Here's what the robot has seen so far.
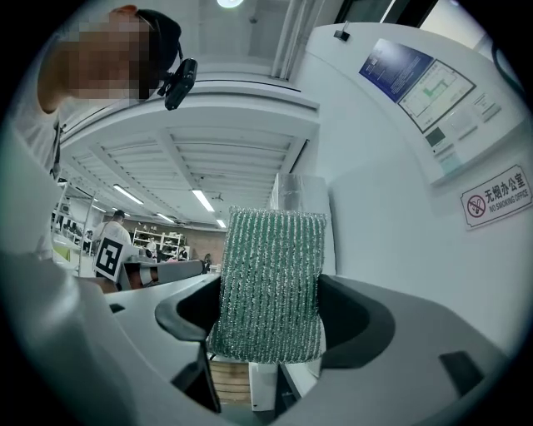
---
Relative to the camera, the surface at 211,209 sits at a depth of 300 centimetres.
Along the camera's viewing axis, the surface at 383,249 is 43 centimetres out.
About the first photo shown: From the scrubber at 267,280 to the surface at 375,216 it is 66 centimetres.
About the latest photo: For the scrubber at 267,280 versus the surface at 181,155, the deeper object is the surface at 181,155.
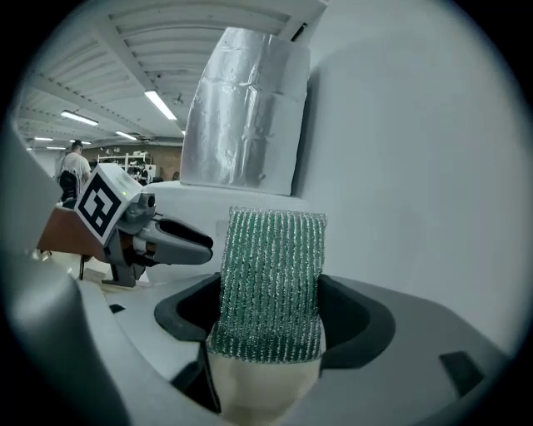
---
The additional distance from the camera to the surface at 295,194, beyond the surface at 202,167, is 13 centimetres.
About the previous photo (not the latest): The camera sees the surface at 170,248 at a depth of 417 centimetres.
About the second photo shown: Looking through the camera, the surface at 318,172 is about 38 centimetres away.
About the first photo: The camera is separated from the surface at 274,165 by 206 centimetres.
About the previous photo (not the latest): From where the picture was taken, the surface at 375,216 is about 50 centimetres away.
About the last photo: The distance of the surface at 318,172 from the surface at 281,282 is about 38 centimetres.
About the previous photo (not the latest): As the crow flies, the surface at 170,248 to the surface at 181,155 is 417 centimetres.
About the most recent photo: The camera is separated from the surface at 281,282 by 8 centimetres.
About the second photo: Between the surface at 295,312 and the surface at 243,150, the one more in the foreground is the surface at 295,312.
